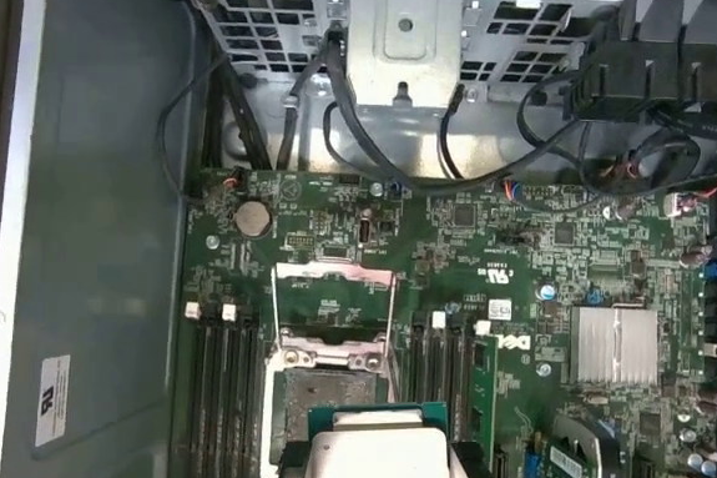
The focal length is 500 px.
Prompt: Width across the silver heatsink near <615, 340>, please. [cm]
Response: 4.6 cm

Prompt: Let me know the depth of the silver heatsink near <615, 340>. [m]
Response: 0.271 m

